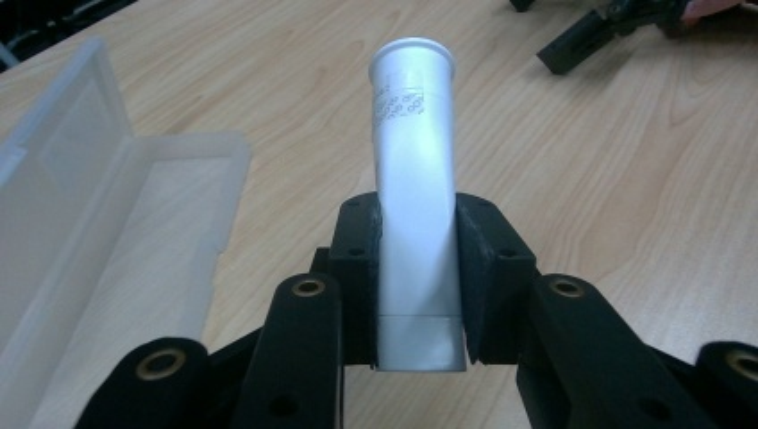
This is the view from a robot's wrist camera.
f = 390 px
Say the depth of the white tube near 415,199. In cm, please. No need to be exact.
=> 10 centimetres
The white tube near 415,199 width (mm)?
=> 18 millimetres
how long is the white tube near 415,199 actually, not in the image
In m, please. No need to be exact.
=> 0.09 metres
